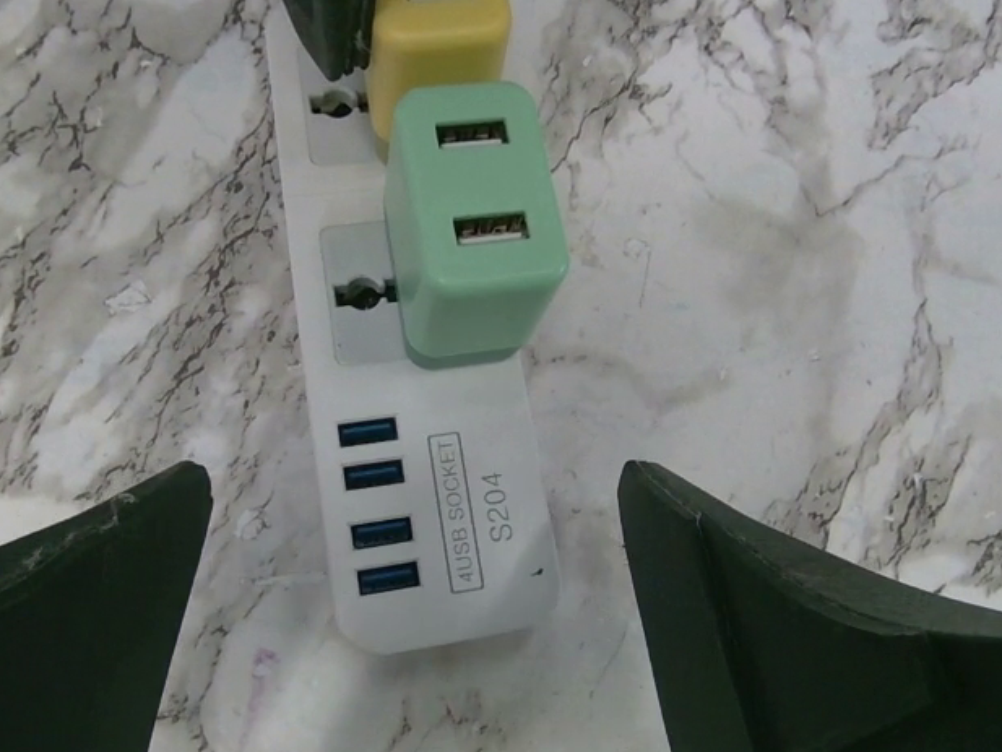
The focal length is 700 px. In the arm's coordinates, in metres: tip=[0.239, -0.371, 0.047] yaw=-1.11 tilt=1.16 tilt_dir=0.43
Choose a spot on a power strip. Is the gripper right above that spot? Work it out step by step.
Power strip: pixel (442, 561)
Where the gripper would land: (417, 481)
Offset right in the image ≈ 0.006 m
Offset up in the image ≈ -0.017 m
Image right, in the arm's axes = (cos(yaw), sin(yaw)) = (cos(-1.11), sin(-1.11)) = (0.445, -0.896)
Image up, in the arm's axes = (-sin(yaw), cos(yaw)) = (0.896, 0.445)
Move = offset right × image right + offset up × image up = 0.006 × (0.445, -0.896) + (-0.017) × (0.896, 0.445) = (-0.013, -0.013) m
Target = tip + move = (0.239, -0.371) + (-0.013, -0.013) = (0.226, -0.384) m
Length of the move = √((-0.013)² + (-0.013)²) = 0.018 m
Lined up (within 0.02 m)? 0.018 < 0.02, so yes
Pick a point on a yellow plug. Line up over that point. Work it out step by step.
Yellow plug: pixel (442, 33)
Where the gripper would land: (417, 481)
Offset right in the image ≈ 0.002 m
Offset up in the image ≈ 0.072 m
Image right, in the arm's axes = (cos(yaw), sin(yaw)) = (cos(-1.11), sin(-1.11)) = (0.445, -0.896)
Image up, in the arm's axes = (-sin(yaw), cos(yaw)) = (0.896, 0.445)
Move = offset right × image right + offset up × image up = 0.002 × (0.445, -0.896) + 0.072 × (0.896, 0.445) = (0.065, 0.030) m
Target = tip + move = (0.239, -0.371) + (0.065, 0.030) = (0.304, -0.341) m
Length of the move = √(0.065² + 0.030²) = 0.072 m
Already lined up (within 0.02 m)? 0.072 ≥ 0.02, so no
